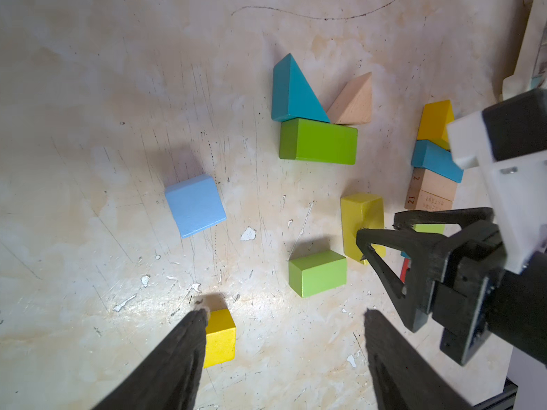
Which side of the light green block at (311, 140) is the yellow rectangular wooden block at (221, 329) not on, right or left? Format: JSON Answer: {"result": "right"}
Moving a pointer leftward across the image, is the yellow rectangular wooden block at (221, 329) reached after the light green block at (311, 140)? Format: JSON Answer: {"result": "yes"}
